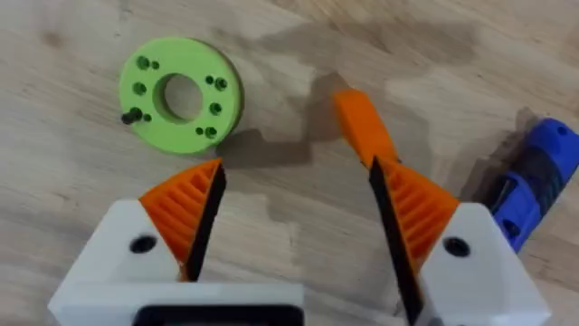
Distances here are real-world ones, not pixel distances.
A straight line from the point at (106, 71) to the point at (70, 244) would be 6 inches long.
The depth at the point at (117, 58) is 10 inches.
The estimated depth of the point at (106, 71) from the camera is 10 inches.
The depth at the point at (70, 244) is 11 inches.
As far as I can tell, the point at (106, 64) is 10 inches from the camera.
